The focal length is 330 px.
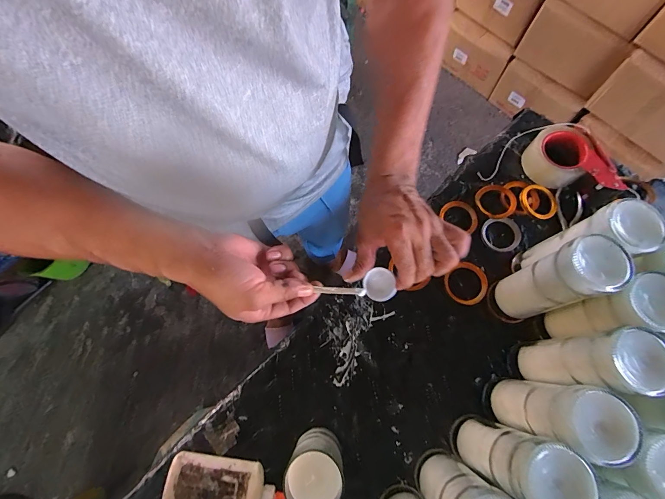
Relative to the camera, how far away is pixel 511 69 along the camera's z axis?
1304 millimetres

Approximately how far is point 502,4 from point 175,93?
4.913ft

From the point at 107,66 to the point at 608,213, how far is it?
1.648 ft

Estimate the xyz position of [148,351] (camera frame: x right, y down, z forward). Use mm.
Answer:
(-670, 371, 1186)

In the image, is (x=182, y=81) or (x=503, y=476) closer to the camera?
(x=182, y=81)

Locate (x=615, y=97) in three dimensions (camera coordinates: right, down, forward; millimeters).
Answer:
(967, -520, 1114)

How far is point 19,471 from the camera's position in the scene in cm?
105.3

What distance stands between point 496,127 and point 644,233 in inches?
49.91

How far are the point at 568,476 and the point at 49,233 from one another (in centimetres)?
51.7

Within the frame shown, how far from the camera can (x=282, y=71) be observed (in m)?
0.242

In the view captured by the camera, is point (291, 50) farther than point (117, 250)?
No

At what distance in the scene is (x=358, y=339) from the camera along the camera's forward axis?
53.4 centimetres

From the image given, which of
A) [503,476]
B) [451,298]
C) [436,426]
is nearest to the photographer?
[503,476]

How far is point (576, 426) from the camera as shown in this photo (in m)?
0.321

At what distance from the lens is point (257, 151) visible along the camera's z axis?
27.1 cm

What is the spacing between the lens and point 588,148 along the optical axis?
58.2 centimetres

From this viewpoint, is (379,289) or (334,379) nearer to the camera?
(379,289)

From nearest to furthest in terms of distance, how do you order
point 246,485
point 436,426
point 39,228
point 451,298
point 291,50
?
1. point 291,50
2. point 39,228
3. point 246,485
4. point 436,426
5. point 451,298

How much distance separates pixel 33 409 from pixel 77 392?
13.7 cm

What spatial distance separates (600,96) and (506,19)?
0.446 metres

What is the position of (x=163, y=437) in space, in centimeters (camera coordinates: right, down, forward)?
(-54.9, 61.0, 105.9)

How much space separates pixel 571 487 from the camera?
297 millimetres

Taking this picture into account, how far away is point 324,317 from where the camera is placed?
21.50 inches
